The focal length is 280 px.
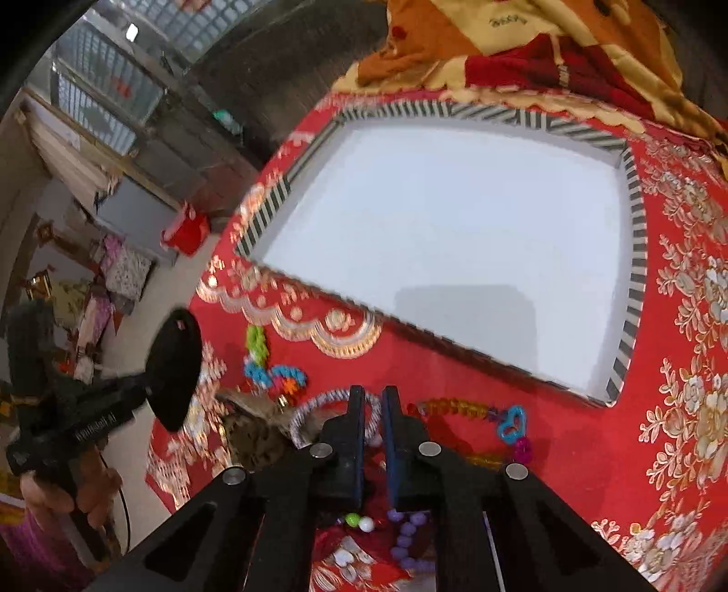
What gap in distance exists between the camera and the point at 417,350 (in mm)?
186

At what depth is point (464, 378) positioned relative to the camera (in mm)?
168

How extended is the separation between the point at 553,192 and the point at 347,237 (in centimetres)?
18.5

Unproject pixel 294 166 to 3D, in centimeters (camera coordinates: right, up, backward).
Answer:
(-8.2, 17.5, -27.2)

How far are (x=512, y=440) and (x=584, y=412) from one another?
52mm

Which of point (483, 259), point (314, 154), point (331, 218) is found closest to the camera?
point (483, 259)

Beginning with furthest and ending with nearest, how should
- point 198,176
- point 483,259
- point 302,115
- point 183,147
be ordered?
point 198,176
point 183,147
point 302,115
point 483,259

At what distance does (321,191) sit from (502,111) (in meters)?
0.208

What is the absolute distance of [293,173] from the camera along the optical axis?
274mm

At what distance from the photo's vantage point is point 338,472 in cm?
7.4

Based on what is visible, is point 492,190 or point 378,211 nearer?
point 492,190

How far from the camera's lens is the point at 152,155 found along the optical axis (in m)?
1.208

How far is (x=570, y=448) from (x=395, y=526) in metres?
0.117

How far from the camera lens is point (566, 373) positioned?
0.449ft

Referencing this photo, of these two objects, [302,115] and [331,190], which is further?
[302,115]

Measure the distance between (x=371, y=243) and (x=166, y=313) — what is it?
2.509 meters

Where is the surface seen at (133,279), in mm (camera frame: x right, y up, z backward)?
(-2588, 478, -2280)

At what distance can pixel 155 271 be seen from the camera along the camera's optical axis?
2.471m

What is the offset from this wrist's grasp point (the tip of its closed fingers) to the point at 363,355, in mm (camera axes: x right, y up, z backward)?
(-4, 13, -73)

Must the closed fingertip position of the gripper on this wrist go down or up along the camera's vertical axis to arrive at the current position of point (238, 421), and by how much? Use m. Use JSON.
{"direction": "down", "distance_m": 0.037}

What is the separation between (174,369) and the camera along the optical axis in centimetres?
18.5

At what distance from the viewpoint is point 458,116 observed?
0.216 metres

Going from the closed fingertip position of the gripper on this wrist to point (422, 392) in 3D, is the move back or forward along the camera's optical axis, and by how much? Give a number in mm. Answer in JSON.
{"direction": "forward", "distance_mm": 47}

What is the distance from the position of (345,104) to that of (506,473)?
50.3cm

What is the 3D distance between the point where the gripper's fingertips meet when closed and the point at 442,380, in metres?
0.065

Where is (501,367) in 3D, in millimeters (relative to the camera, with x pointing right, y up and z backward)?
(75, -25, -143)

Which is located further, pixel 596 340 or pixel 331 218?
pixel 331 218
